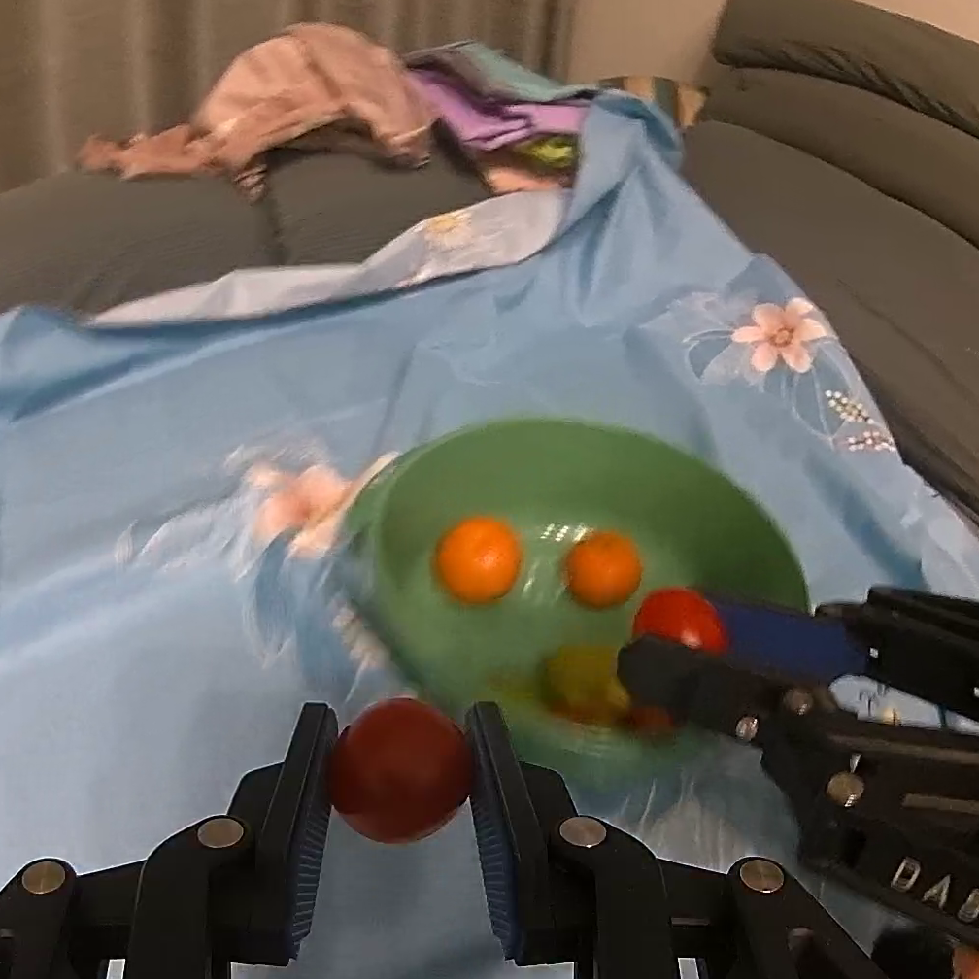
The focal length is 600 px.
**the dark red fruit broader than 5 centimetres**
No

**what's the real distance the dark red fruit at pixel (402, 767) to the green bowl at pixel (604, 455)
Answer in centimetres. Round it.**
27 centimetres

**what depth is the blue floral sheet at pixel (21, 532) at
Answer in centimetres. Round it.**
34 centimetres

